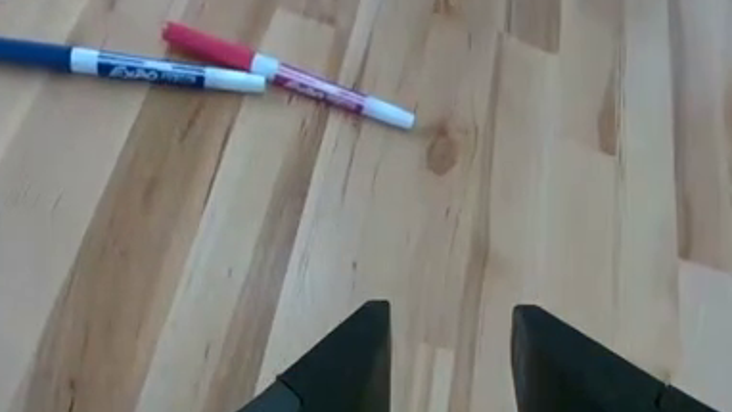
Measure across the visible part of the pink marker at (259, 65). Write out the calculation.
Physical span ≈ 13.5 cm
Opposite edges: (163, 31), (412, 120)
Span in pixels = sqrt((412 - 163)^2 + (120 - 31)^2) = 264 px
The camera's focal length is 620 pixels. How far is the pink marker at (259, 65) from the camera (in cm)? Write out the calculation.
Depth = focal length * physical span / span in pixels = 620 * 13.5 / 264 = 31.7 cm
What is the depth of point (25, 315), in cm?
24.8
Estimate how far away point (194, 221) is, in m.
0.286
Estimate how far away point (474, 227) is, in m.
0.333
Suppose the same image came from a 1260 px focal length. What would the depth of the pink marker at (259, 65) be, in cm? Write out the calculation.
Depth = focal length * physical span / span in pixels = 1260 * 13.5 / 264 = 64.4 cm
